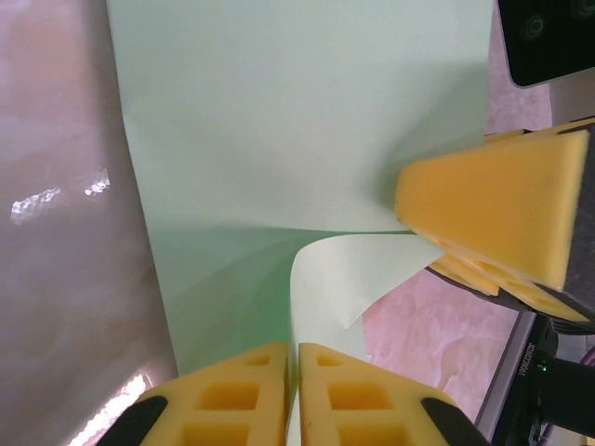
**Does the spot at pixel (221, 149) lie farther from the camera than the spot at pixel (14, 143)? True or false?**
True.

**Judging by depth only, is the spot at pixel (76, 177) nearer to the viewer than the spot at pixel (404, 129)? True or false?**
True.

**Report the depth value at the spot at pixel (153, 186). Reply in plain English.**
About 9.9 centimeters.

**Tell me: the spot at pixel (232, 153) or the spot at pixel (33, 161), which is nearer the camera? Reply in plain English.**
The spot at pixel (33, 161), by the look of it.

**What's the 3D distance the spot at pixel (232, 153) to the spot at pixel (14, 143)? Reply in plain English.**
Somewhere around 5.1 centimeters.

**What's the length of the vector from the spot at pixel (33, 161) to the spot at pixel (76, 177)? Reply in plain English.**
My estimate is 0.9 centimeters.

